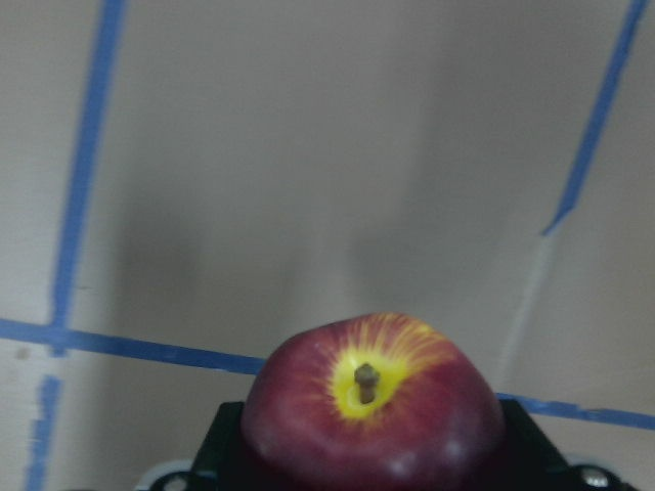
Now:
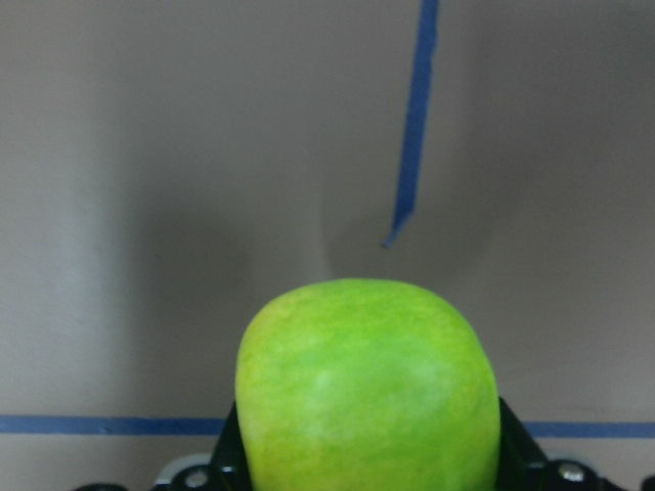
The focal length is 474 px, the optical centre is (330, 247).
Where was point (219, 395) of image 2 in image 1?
hidden
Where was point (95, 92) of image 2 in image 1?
[327, 57]
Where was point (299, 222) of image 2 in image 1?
[475, 204]
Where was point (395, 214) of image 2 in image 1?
[556, 209]
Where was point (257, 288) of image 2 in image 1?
[426, 259]
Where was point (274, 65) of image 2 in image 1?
[485, 61]
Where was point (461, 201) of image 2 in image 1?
[611, 206]
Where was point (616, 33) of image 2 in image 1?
out of view
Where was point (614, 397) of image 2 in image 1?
out of view
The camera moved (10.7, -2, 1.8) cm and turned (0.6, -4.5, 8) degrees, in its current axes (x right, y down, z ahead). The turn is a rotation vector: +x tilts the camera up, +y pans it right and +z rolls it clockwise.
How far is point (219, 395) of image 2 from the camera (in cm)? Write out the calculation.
Same point in image 1: hidden, so can't triangulate
Depth ≈ 24.1 cm
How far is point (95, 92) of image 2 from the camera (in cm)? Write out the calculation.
Same point in image 1: (327, 57)
Lens distortion: small
Without the rotation = (327, 57) rotated by (-0.6, 4.5, -8) degrees = (338, 62)
Shift in x = 338 − 95 = 243 px
Pixels from centre = 338 − 330 = 8 px
Depth = (focal length × move right − pixels from centre × move ahead) / shift = (474 × 10.7 − 8 × 1.8) / 243 = (5071.8 − 14.4) / 243 = 5057.4 / 243 = 20.8 cm
